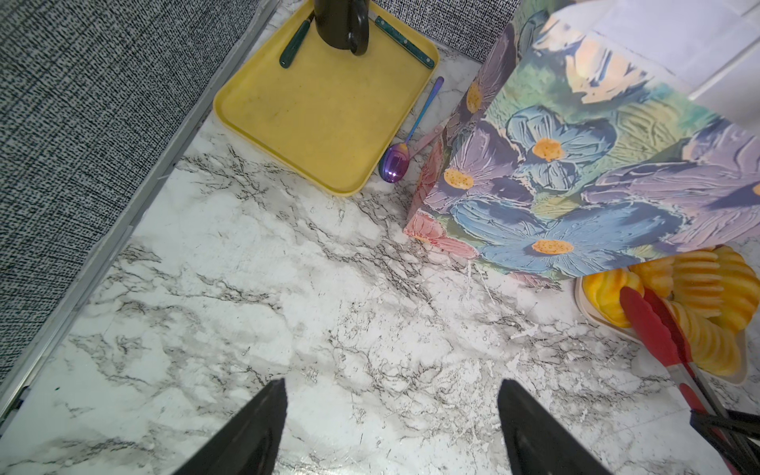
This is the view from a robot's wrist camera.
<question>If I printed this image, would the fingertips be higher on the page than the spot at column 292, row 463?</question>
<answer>Yes.</answer>
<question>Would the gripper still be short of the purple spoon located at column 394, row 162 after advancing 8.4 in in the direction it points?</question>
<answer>Yes.</answer>
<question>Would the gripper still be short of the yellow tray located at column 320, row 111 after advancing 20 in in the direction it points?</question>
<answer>No.</answer>
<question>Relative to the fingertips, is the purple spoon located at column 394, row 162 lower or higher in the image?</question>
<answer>Higher.</answer>
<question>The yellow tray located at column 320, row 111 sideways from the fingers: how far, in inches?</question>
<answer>Left by 3.8 in.</answer>
